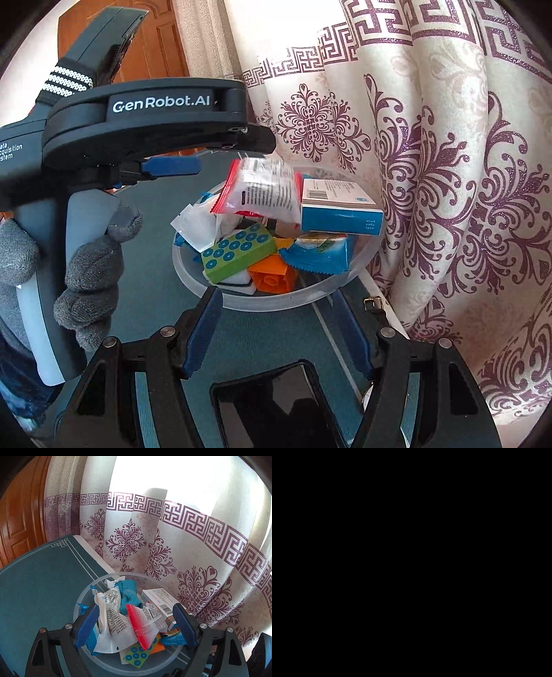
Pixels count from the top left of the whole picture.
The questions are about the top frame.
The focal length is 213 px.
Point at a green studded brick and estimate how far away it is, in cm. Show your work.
Position in the image: (238, 251)
Opposite edges: (203, 270), (271, 235)
Apparent size = sqrt((271 - 203)^2 + (270 - 235)^2) = 76 px
Actual size ≈ 6.0 cm
Depth = focal length * actual size / apparent size = 213 * 6.0 / 76 = 16.8 cm
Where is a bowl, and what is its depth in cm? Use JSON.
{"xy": [311, 293], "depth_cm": 13.6}
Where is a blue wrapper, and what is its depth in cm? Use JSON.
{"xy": [321, 258], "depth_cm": 14.4}
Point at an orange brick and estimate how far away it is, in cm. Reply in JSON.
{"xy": [272, 279], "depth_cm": 16.9}
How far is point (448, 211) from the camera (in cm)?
8.4
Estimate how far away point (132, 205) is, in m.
0.409
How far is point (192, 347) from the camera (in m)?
0.068
